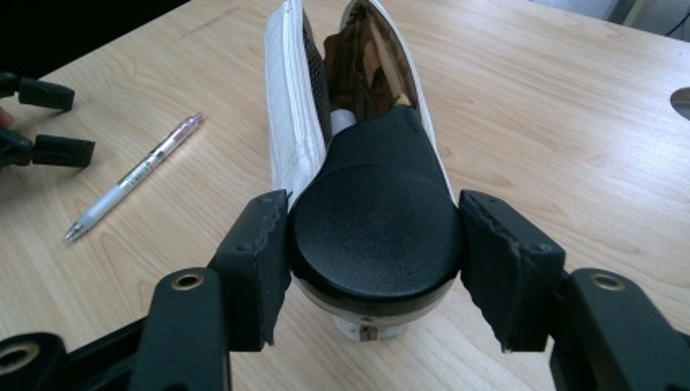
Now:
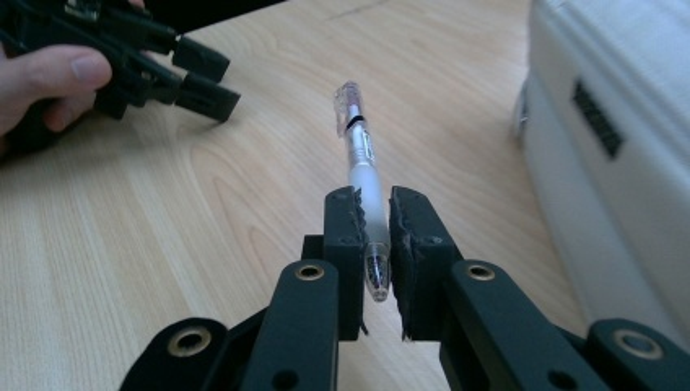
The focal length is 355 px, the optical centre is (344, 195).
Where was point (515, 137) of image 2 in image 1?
hidden
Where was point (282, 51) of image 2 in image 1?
[138, 76]
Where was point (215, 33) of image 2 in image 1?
[80, 66]
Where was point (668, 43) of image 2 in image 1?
[278, 78]
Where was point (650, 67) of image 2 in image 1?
[272, 94]
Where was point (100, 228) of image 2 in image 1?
out of view
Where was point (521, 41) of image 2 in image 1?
hidden
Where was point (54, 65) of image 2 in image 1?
out of view
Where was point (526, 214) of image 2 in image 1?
hidden
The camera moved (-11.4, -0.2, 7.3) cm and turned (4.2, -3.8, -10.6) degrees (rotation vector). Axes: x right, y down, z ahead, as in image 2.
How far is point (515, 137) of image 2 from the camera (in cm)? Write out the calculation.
Same point in image 1: hidden, so can't triangulate
Depth: about 24.1 cm
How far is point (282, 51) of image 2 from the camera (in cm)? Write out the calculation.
Same point in image 1: (138, 76)
Lens distortion: small
Corrected for the turn = (138, 76) rotated by (-4.2, 3.8, 10.6) degrees = (194, 76)
Shift in x = 194 - 282 = -88 px
Pixels from centre = 194 - 344 = -150 px
Depth = (focal length * move right - pixels from centre * move ahead) / shift = (355 * (-11.4) - (-150) * 7.3) / (-88) = (-4047 - (-1095)) / (-88) = -2952 / (-88) = 33.5 cm
